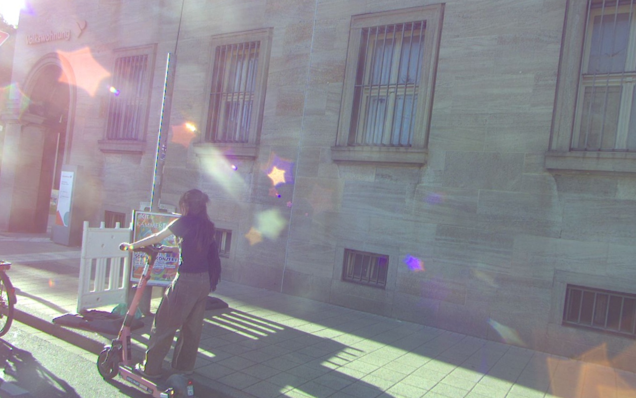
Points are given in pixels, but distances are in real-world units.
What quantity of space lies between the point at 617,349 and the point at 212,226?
510 centimetres

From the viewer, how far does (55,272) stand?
843cm

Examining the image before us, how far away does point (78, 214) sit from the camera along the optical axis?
38.5ft

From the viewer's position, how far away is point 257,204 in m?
8.81

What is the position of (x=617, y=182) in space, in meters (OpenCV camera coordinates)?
(3.78, -0.20, 5.80)

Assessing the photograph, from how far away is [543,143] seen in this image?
631 centimetres

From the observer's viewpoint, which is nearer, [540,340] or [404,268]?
[540,340]

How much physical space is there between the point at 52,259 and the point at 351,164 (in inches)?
258

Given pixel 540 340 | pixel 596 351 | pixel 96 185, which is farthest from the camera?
pixel 96 185

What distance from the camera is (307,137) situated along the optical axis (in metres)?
8.38

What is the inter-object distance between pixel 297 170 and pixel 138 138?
4.64 metres

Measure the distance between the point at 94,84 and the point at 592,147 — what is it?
11.2 meters

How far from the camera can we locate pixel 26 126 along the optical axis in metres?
14.0

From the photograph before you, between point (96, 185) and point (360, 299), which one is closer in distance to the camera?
point (360, 299)

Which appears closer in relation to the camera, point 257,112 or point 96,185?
point 257,112

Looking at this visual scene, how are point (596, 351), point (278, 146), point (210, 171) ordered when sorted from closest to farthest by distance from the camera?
point (596, 351) < point (278, 146) < point (210, 171)

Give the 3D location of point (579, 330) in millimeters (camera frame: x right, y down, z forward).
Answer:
(3376, 1634, 5836)

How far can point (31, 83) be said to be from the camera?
13.8 m

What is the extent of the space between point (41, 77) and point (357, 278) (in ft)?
37.9

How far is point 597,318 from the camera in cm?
590

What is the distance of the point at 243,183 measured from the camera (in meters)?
9.08

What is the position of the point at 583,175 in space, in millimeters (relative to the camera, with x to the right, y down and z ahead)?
(3437, -292, 5968)

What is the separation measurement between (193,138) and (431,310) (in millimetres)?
6060
